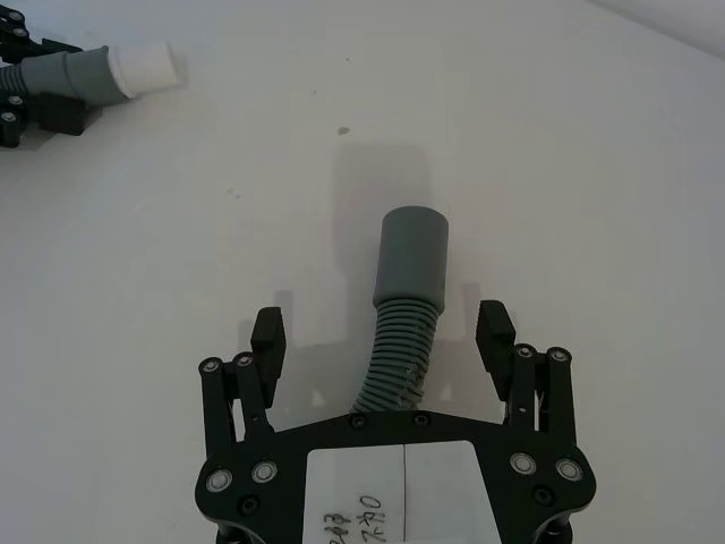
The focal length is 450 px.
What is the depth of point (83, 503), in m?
0.154
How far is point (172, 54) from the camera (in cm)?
21.4
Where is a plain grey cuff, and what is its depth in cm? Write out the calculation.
Position in the image: (412, 260)
Endpoints: (378, 254), (447, 262)
Size in pixels = √((447 - 378)² + (262 - 254)²) = 69 px
Actual size ≈ 2.4 cm
Depth = focal length · actual size / size in pixels = 450 · 2.4 / 69 = 15.7 cm
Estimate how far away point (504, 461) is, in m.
0.091
